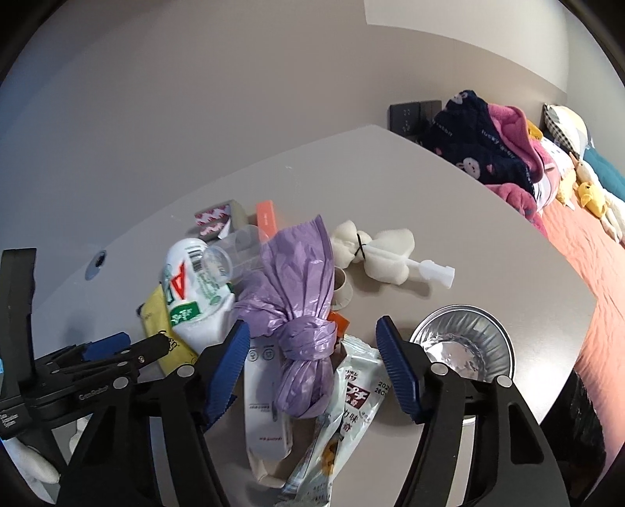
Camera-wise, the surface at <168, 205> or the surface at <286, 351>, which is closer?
surface at <286, 351>

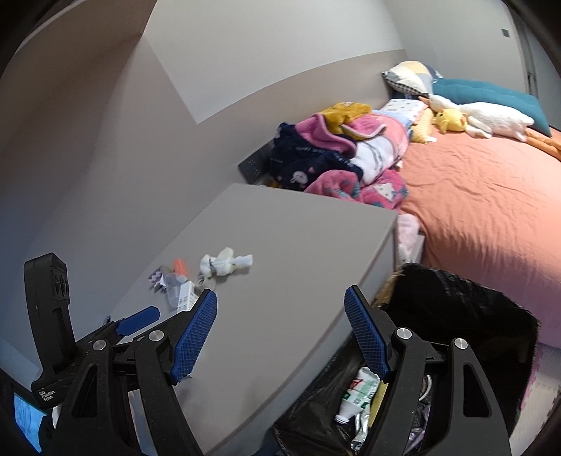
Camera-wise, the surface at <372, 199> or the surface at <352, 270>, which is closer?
surface at <352, 270>

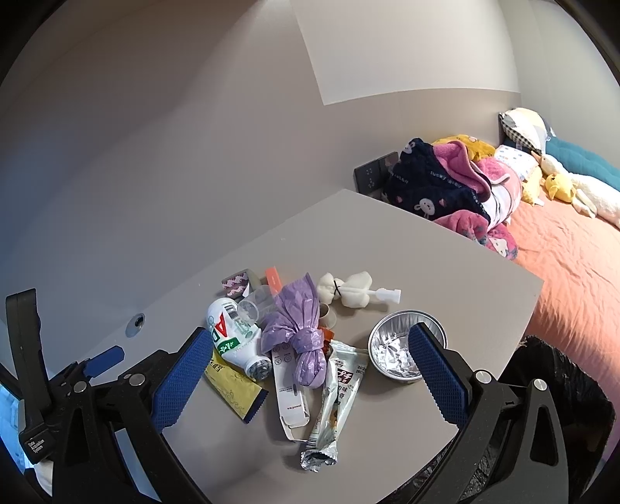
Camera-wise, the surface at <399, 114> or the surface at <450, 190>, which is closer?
surface at <450, 190>

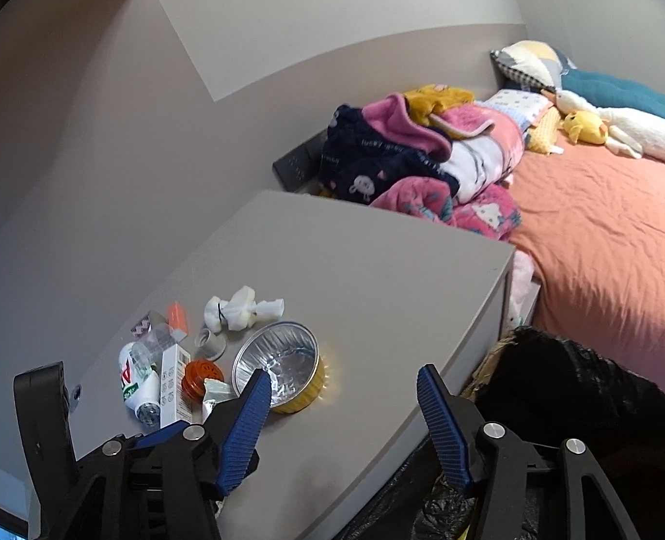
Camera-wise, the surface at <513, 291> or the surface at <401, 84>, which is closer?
surface at <513, 291>

